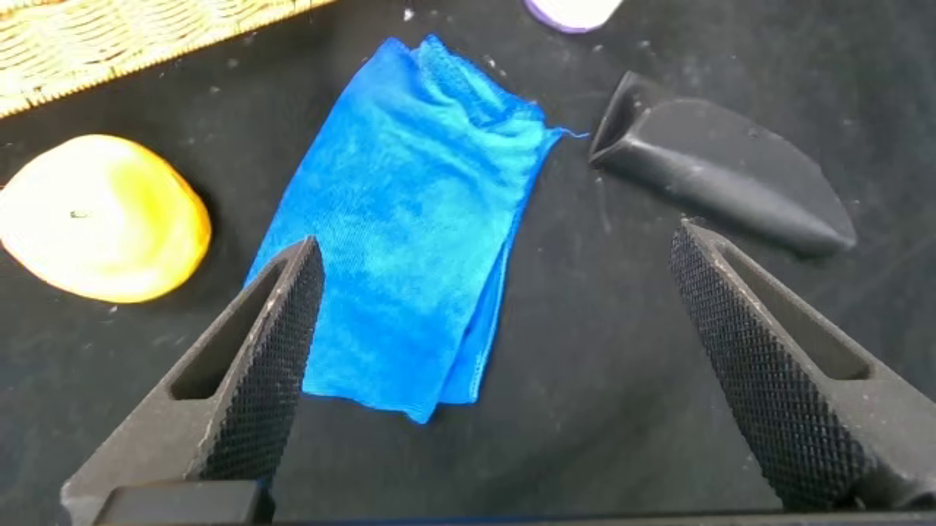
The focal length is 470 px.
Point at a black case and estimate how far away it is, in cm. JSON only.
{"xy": [724, 161], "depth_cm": 27.7}
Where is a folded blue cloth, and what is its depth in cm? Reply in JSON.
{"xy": [410, 219], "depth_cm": 23.4}
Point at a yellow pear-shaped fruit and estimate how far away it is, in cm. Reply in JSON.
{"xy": [103, 216], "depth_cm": 16.3}
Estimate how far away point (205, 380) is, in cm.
8.2
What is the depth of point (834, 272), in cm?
33.1
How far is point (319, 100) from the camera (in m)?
0.259
